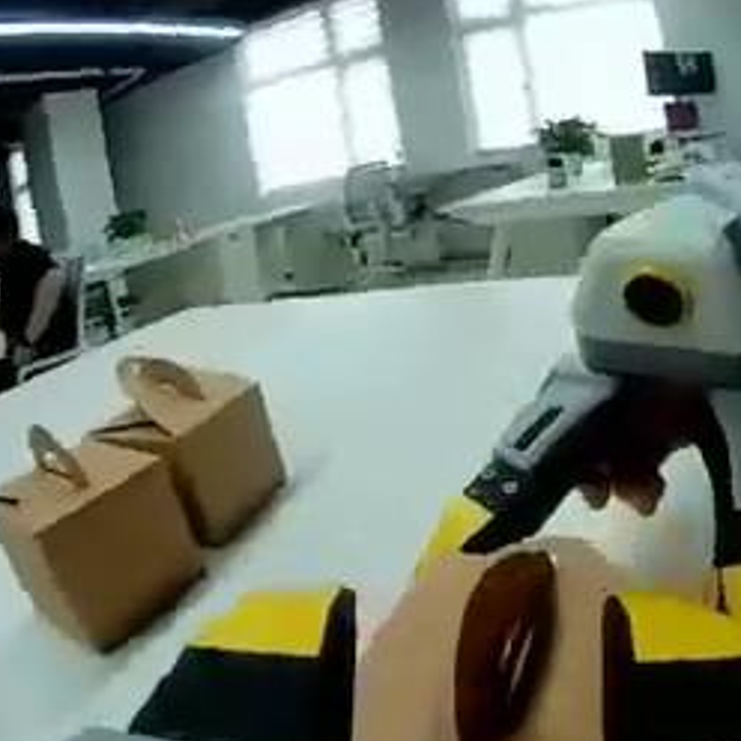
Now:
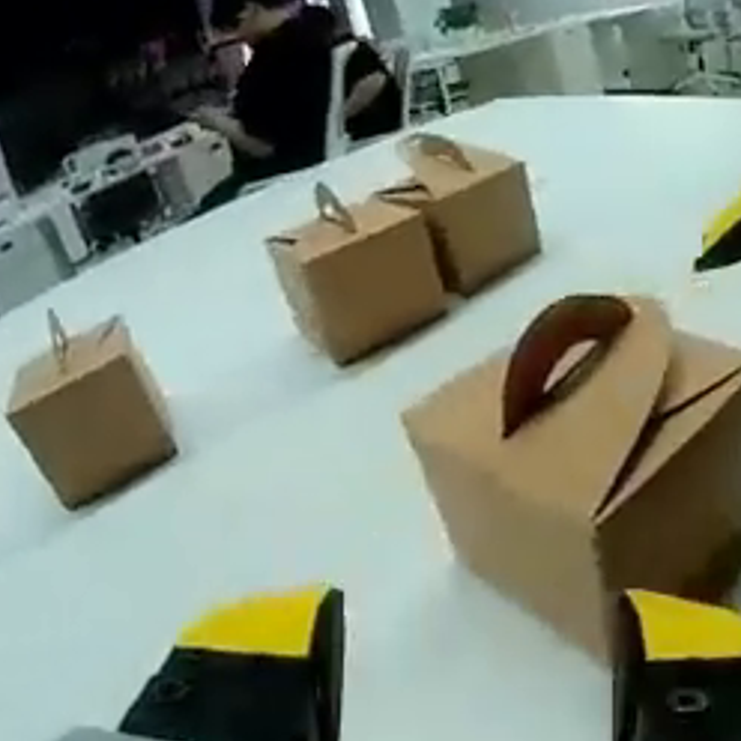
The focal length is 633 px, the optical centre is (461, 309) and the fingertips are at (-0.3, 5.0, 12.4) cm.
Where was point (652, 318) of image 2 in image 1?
[576, 574]
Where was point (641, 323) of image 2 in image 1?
[567, 582]
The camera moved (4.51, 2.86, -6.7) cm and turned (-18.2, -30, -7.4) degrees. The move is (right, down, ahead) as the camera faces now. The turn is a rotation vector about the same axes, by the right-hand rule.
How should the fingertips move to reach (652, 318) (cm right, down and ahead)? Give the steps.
In image 1: (576, 574)
Lens distortion: noticeable, but triangulation still works here
Corrected for the turn = (576, 574) rotated by (18.2, 30, 7.4) degrees = (933, 430)
Disparity in x = 933 − 652 = 281 px
Pixels from centre = 933 − 461 = 472 px
Depth = (focal length × move right − pixels from centre × move ahead) ÷ disparity = (633 × 4.51 − 472 × (-6.7)) ÷ 281 = (2854.83 − (-3162.4)) ÷ 281 = 6017.23 ÷ 281 = 21.4 cm
Right of the camera ≈ 6.7 cm
Down from the camera ≈ 0.3 cm
Offset = (right, down, depth) − fingertips = (6.7, 0.3, 21.4) − (-0.3, 5.0, 12.4) = (7.0, -4.7, 9.0) cm
Between the fingers? no
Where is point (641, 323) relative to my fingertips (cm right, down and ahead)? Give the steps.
In image 1: (567, 582)
Lens distortion: noticeable, but triangulation still works here
Corrected for the turn = (567, 582) rotated by (18.2, 30, 7.4) degrees = (918, 435)
Disparity in x = 918 − 641 = 277 px
Pixels from centre = 918 − 461 = 457 px
Depth = (focal length × move right − pixels from centre × move ahead) ÷ disparity = (633 × 4.51 − 457 × (-6.7)) ÷ 277 = (2854.83 − (-3061.9)) ÷ 277 = 5916.73 ÷ 277 = 21.4 cm
Right of the camera = (x − centre x) × depth ÷ focal length = (641 − 461) × 21.4 ÷ 633 = 6.1 cm
Down from the camera = (y − centre y) × depth ÷ focal length = (323 − 309) × 21.4 ÷ 633 = 0.5 cm
Offset = (right, down, depth) − fingertips = (6.1, 0.5, 21.4) − (-0.3, 5.0, 12.4) = (6.4, -4.5, 9.0) cm
Between the fingers? no
